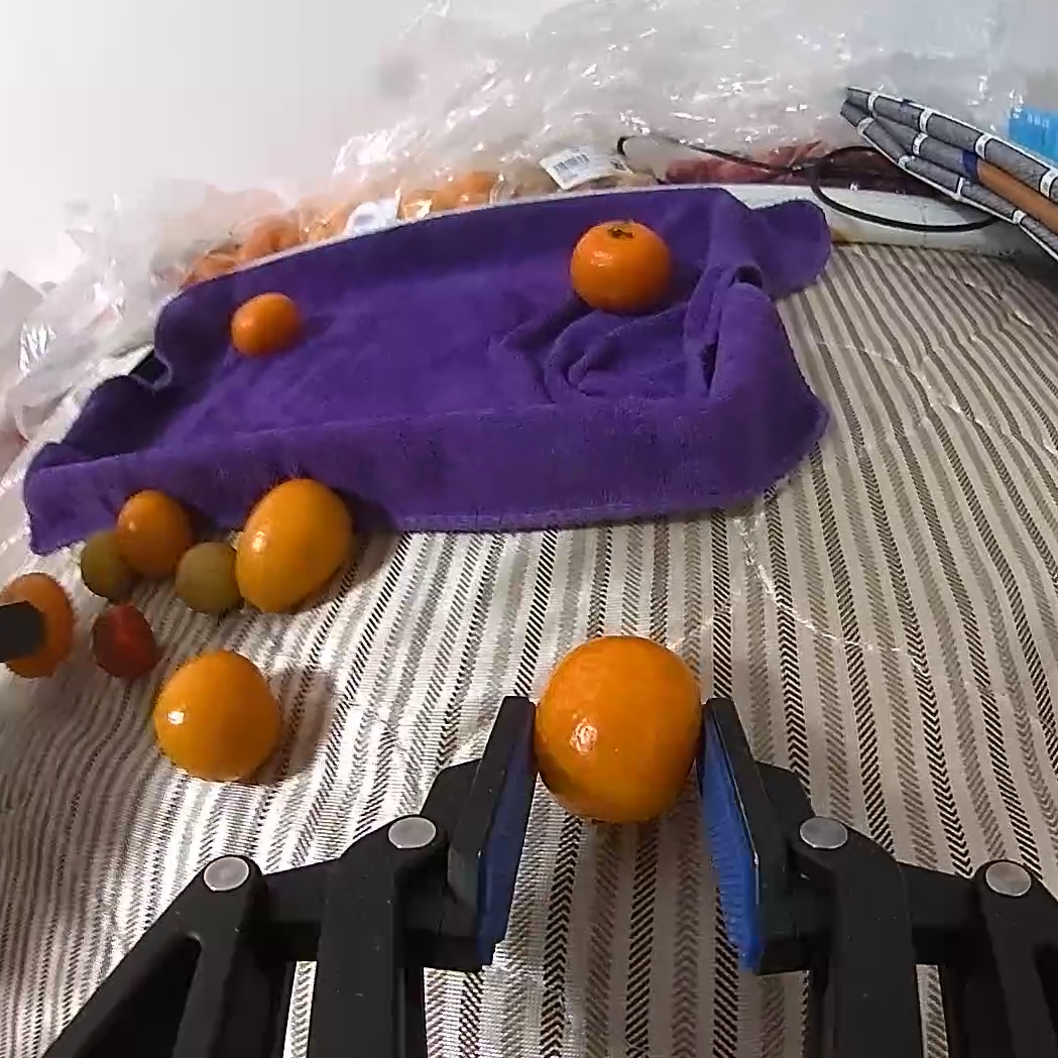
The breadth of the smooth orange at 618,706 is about 2.9 cm.
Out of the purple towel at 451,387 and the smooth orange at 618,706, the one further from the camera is the purple towel.
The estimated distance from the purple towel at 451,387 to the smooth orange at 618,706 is 17.0 cm.
